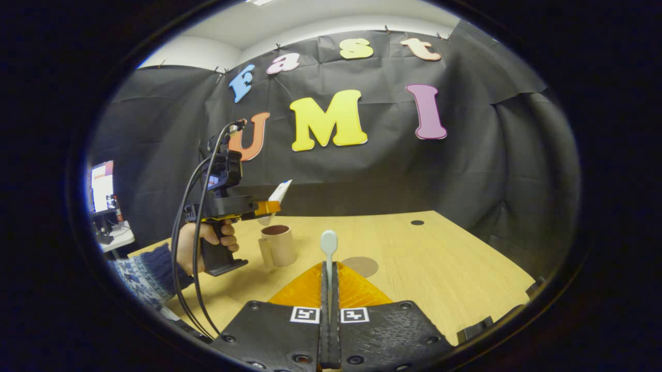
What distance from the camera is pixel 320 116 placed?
2.351 feet

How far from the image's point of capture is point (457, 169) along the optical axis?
59.9cm

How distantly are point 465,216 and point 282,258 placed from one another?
83.4cm

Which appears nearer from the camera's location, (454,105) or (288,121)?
(454,105)

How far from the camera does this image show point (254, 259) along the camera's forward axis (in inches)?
15.03

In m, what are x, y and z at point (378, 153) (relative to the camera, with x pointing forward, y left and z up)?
(0.674, -0.192, 0.183)

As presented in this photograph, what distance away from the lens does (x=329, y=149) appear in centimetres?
72.9

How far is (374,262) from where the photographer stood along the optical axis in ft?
1.20

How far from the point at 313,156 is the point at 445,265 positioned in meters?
0.70

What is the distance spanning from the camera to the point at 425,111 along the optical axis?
1.824 feet

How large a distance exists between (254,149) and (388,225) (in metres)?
0.80

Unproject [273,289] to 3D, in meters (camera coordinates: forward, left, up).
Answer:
(0.265, 0.124, -0.230)

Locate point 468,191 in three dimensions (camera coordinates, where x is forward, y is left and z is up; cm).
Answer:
(59.9, -64.9, -0.8)

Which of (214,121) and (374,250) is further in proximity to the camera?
(214,121)

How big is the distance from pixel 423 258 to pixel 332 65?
106.4cm

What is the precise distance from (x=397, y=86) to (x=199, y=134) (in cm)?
134.2

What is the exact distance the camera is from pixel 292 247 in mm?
389

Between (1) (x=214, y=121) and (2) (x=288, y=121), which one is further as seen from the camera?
(1) (x=214, y=121)

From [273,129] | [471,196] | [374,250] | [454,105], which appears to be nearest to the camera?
[374,250]

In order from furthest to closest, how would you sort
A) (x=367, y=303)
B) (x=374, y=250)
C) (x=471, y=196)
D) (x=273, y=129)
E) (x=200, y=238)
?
1. (x=273, y=129)
2. (x=471, y=196)
3. (x=374, y=250)
4. (x=200, y=238)
5. (x=367, y=303)

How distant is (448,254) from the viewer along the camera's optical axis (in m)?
0.33

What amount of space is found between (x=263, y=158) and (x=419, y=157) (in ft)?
2.51

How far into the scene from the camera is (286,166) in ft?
2.56
